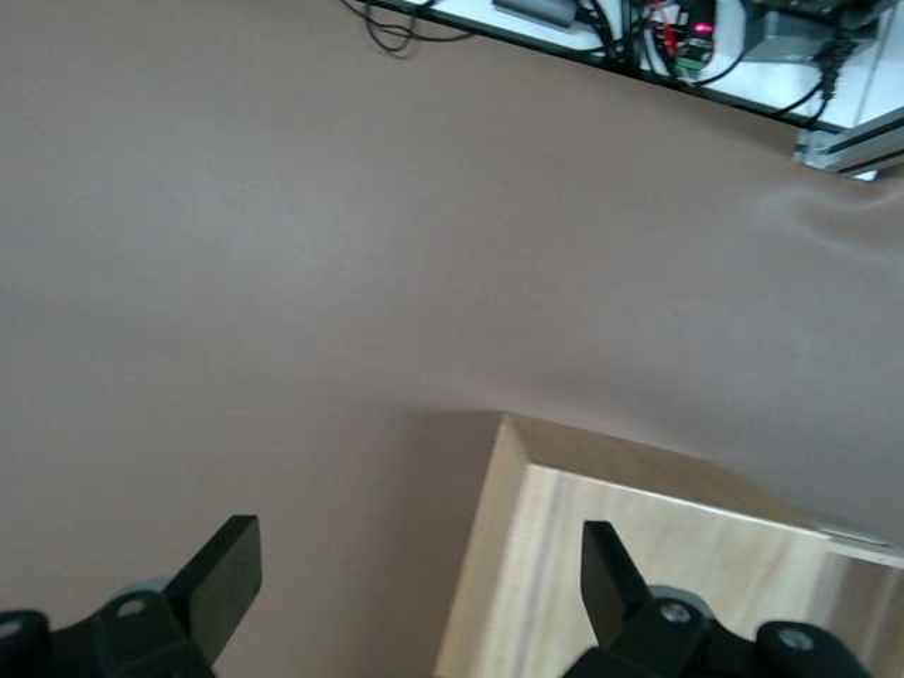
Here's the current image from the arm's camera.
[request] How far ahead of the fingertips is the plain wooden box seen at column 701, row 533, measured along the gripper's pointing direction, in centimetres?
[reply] 27.5
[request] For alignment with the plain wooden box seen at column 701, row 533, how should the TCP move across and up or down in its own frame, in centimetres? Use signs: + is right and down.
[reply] +21.1, +11.7
